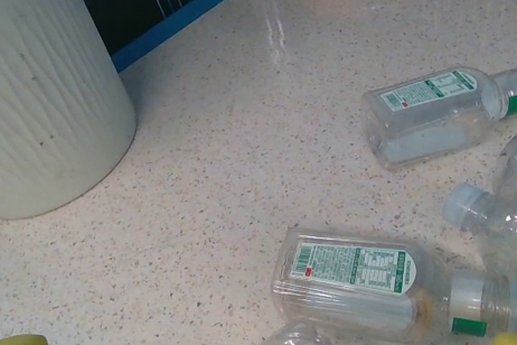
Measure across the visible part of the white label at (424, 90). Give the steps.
Real size ≈ 7.7 cm
Endpoints: (385, 101), (474, 78)
Size in pixels = √((474 - 385)² + (101 - 78)²) = 92 px
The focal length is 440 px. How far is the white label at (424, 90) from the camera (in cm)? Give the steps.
Depth = focal length × real size / size in pixels = 440 × 7.7 / 92 = 36.8 cm
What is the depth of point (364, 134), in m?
0.433
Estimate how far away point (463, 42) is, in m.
0.489
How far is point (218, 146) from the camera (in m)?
0.472
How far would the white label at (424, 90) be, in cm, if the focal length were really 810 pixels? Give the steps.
Depth = focal length × real size / size in pixels = 810 × 7.7 / 92 = 67.8 cm
